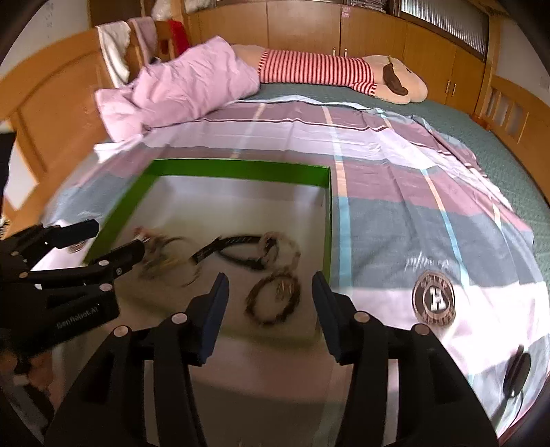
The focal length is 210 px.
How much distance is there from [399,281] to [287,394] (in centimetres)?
18.7

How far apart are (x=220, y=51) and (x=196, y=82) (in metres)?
0.19

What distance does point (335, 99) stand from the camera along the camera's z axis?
65.0cm

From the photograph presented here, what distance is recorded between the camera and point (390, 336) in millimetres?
65

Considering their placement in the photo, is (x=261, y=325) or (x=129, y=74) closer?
(x=261, y=325)

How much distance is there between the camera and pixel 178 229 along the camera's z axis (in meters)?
0.29

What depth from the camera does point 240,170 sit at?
0.29 meters

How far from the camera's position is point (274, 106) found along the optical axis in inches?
22.96

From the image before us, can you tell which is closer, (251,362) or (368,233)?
(251,362)

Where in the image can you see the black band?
(237, 250)

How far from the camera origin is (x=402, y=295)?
213mm

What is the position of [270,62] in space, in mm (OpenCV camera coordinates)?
(-6, -711, 736)

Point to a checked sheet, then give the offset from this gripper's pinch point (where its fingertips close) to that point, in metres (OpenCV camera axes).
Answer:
(395, 192), offset (0.215, -0.092, 0.195)

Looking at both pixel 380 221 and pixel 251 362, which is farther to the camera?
pixel 380 221

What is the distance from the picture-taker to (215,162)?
0.921ft

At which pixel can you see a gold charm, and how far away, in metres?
(285, 286), 0.233 metres

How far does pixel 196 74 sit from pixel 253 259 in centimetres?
62.2

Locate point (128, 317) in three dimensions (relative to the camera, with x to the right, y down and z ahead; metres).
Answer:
(-0.184, 0.120, 0.204)

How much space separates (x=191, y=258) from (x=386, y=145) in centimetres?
46.7

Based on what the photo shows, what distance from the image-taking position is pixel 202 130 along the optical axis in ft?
1.66
